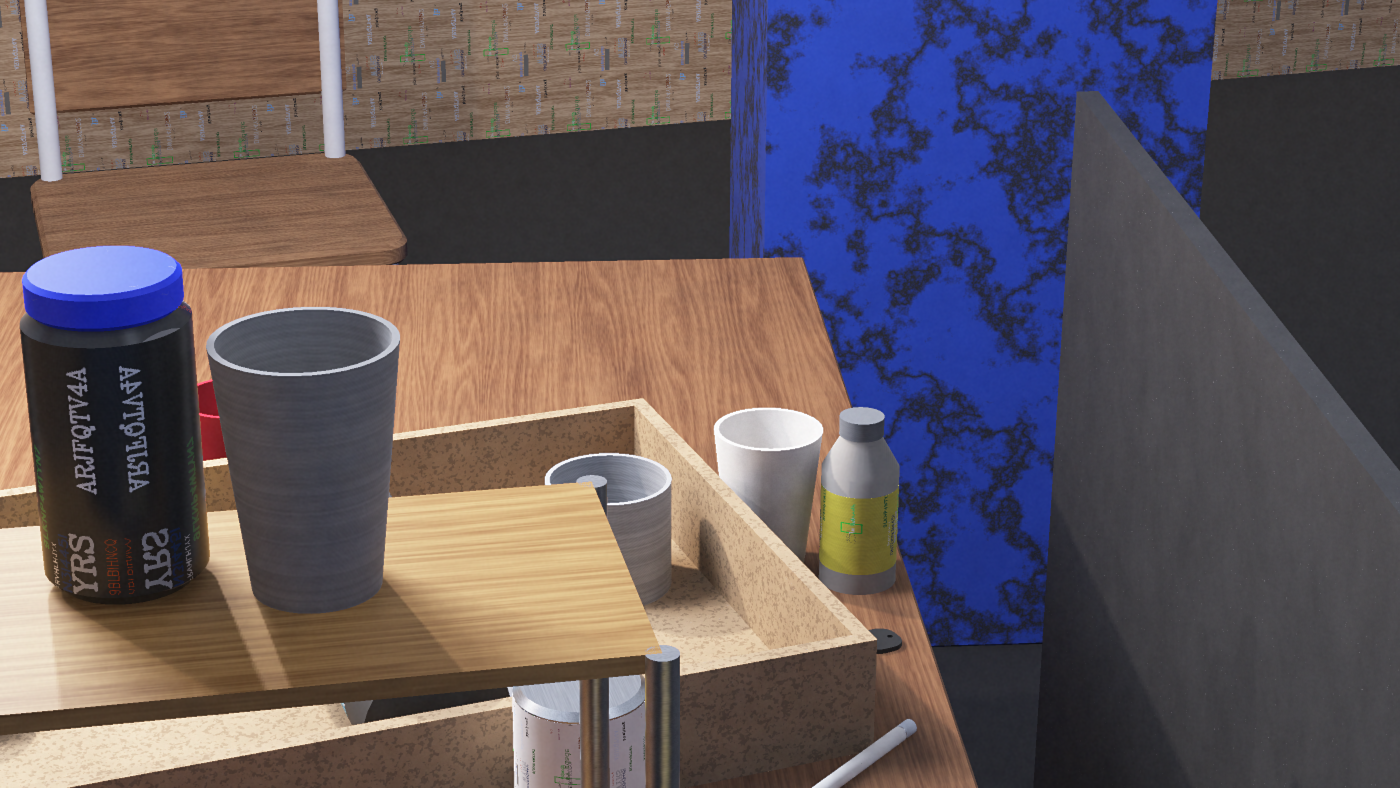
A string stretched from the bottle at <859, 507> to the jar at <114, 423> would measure 0.8 m.
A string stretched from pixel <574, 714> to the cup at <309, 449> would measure 0.4 m.
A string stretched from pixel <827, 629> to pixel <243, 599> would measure 0.6 m.
